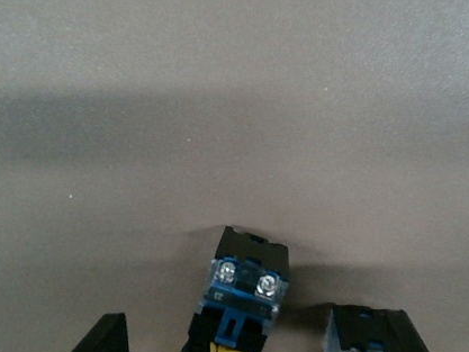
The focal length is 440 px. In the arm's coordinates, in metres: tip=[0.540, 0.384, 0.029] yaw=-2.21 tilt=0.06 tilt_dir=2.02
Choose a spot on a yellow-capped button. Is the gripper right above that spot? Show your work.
Yellow-capped button: pixel (227, 342)
Spot straight below the gripper: (256, 321)
Error right in the picture ≈ -0.010 m
Error up in the picture ≈ -0.002 m
Picture right, in the arm's axes = (cos(yaw), sin(yaw)) = (cos(-2.21), sin(-2.21)) = (-0.597, -0.803)
Picture up, in the arm's axes = (-sin(yaw), cos(yaw)) = (0.803, -0.597)
Move = error right * picture right + error up * picture up = -0.010 * (-0.597, -0.803) + (-0.002) * (0.803, -0.597) = (0.004, 0.009) m
Goal = tip + move = (0.540, 0.384) + (0.004, 0.009) = (0.544, 0.393) m
Length of the move = sqrt(0.004^2 + 0.009^2) = 0.010 m
Lined up (within 0.02 m)? 0.010 < 0.02, so yes
